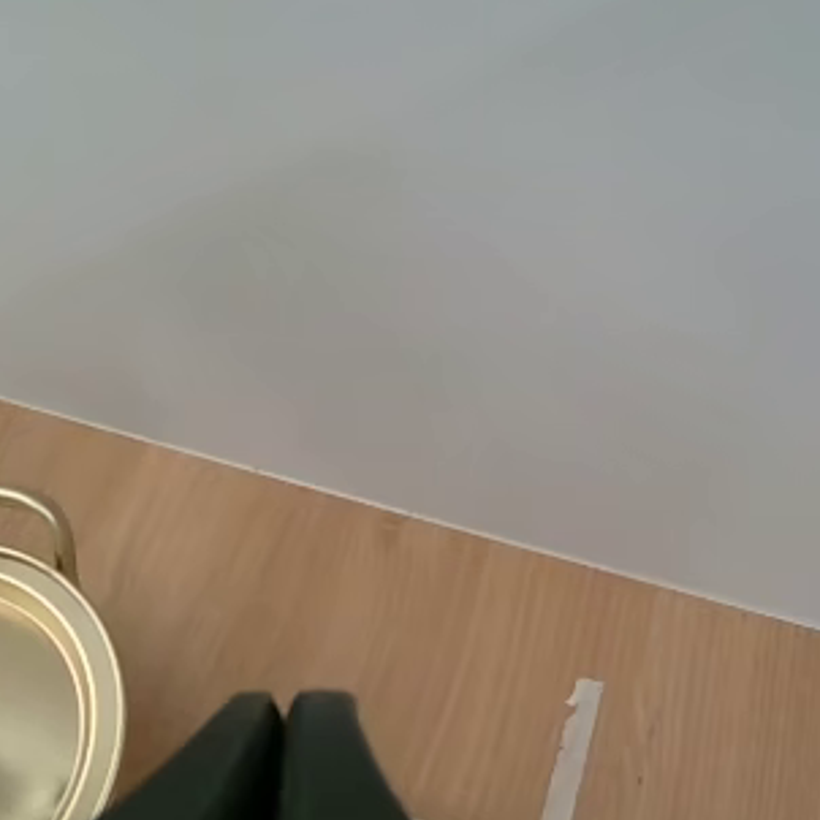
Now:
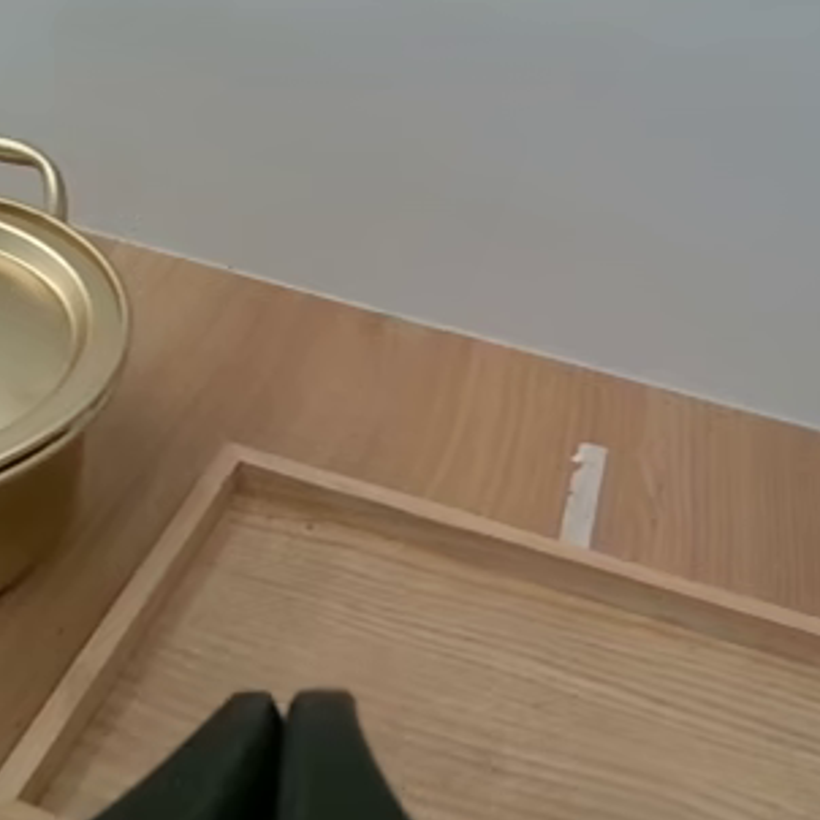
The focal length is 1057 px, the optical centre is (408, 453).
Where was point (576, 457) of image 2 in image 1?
[572, 698]
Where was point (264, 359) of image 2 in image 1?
[283, 595]
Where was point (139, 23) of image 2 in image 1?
[130, 295]
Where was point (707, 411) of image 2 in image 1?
[714, 616]
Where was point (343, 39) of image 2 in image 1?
[321, 321]
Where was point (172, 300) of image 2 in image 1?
[200, 521]
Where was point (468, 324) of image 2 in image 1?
[480, 526]
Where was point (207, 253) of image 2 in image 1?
[232, 457]
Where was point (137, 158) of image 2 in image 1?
[153, 387]
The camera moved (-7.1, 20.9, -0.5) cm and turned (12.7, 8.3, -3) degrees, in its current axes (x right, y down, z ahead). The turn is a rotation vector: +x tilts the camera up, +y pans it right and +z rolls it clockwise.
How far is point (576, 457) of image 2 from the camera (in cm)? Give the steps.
Same point in image 1: (572, 698)
Lens distortion: small
With the camera's turn undone = (572, 698) rotated by (-12.7, -8.3, 3) degrees = (404, 964)
Disparity in y = 964 - 457 = 507 px
Pixels from centre = 964 - 453 = 511 px
Depth = (focal length * move down - pixels from centre * move ahead) / disparity = (1057 * 20.9 - 511 * (-0.5)) / 507 = (22091.3 - (-255.5)) / 507 = 22346.8 / 507 = 44.1 cm
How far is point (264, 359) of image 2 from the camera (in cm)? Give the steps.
Same point in image 1: (283, 595)
Lens distortion: small
With the camera's turn undone = (283, 595) rotated by (-12.7, -8.3, 3) degrees = (97, 842)
Disparity in y = 842 - 359 = 483 px
Pixels from centre = 842 - 453 = 389 px
Depth = (focal length * move down - pixels from centre * move ahead) / disparity = (1057 * 20.9 - 389 * (-0.5)) / 483 = (22091.3 - (-194.5)) / 483 = 22285.8 / 483 = 46.1 cm
